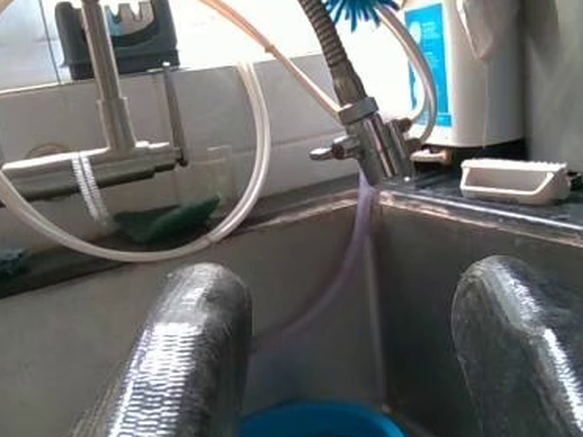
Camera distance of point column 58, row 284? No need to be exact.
459 mm
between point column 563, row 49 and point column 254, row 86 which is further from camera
Point column 254, row 86
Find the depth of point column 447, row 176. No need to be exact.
550 mm
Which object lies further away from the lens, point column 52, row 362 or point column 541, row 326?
Point column 52, row 362
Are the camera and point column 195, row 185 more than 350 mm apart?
Yes
